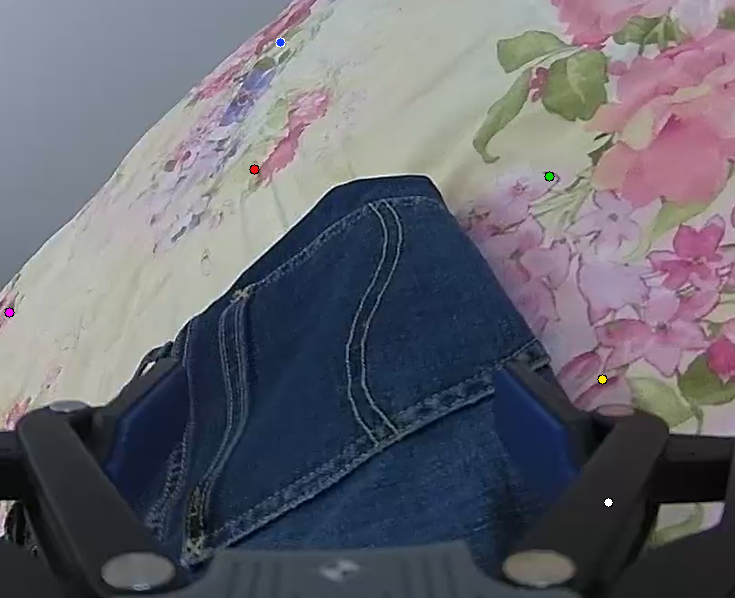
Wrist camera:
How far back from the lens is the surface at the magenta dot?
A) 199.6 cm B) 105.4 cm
B

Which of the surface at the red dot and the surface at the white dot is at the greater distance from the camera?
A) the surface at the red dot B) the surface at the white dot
A

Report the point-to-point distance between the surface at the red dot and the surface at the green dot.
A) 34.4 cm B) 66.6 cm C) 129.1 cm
A

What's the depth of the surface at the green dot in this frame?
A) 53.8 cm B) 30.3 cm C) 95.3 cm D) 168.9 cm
B

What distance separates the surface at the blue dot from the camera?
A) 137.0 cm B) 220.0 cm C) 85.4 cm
C

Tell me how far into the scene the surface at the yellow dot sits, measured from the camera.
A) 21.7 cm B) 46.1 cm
A

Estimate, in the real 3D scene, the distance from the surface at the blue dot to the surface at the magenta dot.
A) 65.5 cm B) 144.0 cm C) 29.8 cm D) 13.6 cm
A

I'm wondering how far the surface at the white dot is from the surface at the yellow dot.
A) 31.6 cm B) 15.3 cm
B

